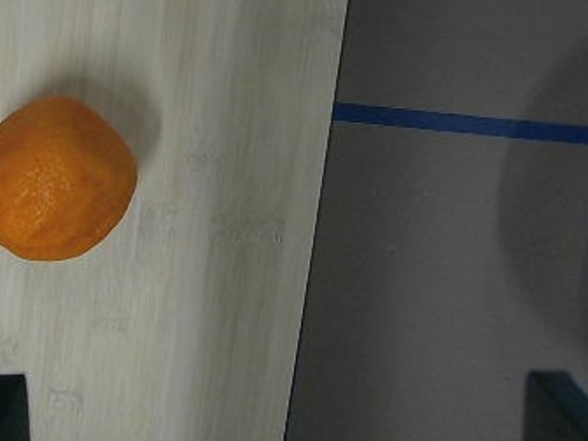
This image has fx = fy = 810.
- If the image is split into two equal columns numbered 0 and 1 from the right, which holds the orange near (51,175), column 0 or column 1?
- Column 1.
- Of the gripper's right or left sides in the wrist camera view, which one lacks the orange near (51,175)?
- Right.
